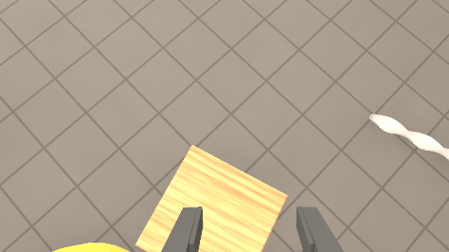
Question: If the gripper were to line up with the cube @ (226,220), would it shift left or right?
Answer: Left

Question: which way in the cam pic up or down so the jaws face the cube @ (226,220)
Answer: Down

